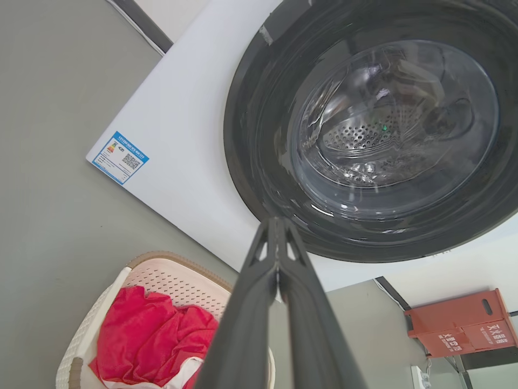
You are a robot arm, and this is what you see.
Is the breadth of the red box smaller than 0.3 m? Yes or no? no
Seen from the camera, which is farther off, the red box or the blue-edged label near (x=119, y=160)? the red box
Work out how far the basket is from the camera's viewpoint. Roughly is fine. about 0.45 m
